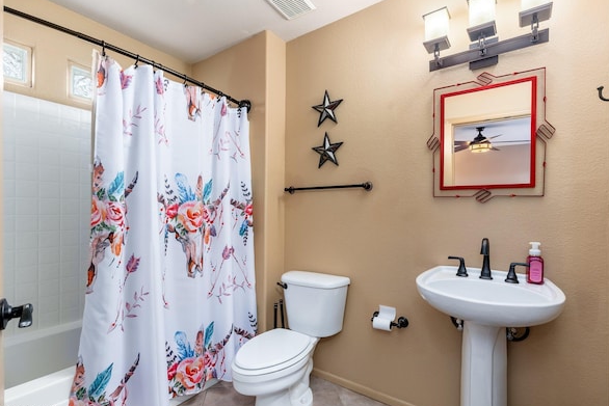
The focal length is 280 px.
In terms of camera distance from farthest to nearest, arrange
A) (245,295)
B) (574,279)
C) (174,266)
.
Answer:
(245,295)
(174,266)
(574,279)

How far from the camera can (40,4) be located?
1778 mm

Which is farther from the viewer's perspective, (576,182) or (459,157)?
(459,157)

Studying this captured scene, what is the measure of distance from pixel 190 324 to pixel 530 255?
1.82m

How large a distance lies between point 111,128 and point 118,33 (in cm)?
123

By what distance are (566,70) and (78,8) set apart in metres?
2.77

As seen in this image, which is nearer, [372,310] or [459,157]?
[459,157]

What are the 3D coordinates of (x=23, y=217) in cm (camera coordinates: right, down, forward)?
(-173, 9, 181)

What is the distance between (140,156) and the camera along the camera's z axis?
1.47 meters

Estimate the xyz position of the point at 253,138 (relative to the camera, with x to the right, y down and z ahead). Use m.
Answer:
(-0.37, -0.47, 2.10)

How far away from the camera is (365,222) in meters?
1.79

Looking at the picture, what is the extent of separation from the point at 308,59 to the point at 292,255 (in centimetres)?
145

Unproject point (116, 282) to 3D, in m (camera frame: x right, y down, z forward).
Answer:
(-0.86, 0.37, 1.33)

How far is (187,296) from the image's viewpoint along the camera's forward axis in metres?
1.68

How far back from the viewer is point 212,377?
1823 millimetres

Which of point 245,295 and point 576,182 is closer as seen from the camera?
point 576,182

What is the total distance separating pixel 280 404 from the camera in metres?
1.47

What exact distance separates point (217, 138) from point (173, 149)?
1.05 ft

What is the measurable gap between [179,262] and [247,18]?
5.38 feet

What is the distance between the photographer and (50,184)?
1929mm

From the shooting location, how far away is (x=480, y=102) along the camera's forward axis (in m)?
1.43

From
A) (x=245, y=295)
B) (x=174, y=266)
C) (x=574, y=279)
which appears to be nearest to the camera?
(x=574, y=279)

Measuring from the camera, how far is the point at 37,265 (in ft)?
6.11
